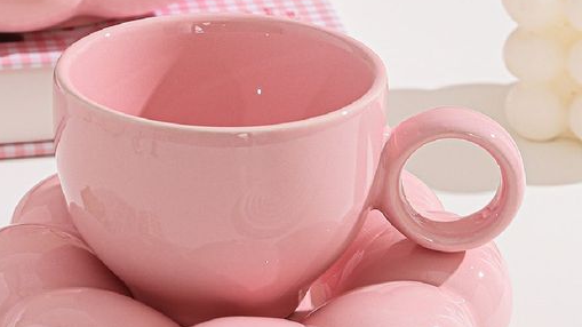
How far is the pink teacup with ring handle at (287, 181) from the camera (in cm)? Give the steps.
Edges: (57, 175), (520, 155)
Real size ≈ 13.2 cm
Size in the image = √((520 − 57)² + (175 − 155)²) = 463 px
Focal length ≈ 3310 px
Distance from the camera = focal length × real size / size in the image = 3310 × 13.2 / 463 = 94.4 cm
